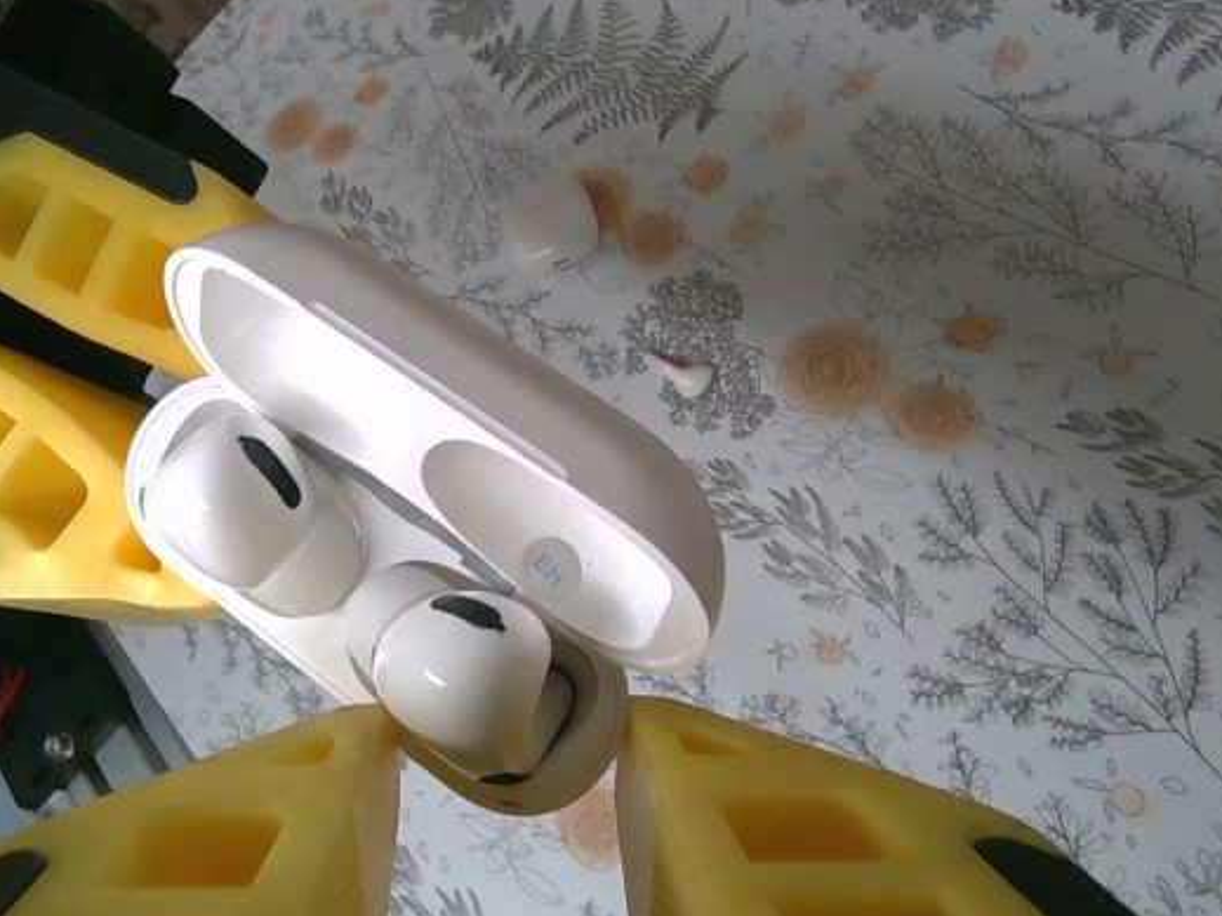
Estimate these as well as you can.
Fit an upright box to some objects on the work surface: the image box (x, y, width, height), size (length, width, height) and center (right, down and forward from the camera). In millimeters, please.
small white round object: [502, 177, 98, 96]; [43, 40, 23]; [-28, -109, 435] mm

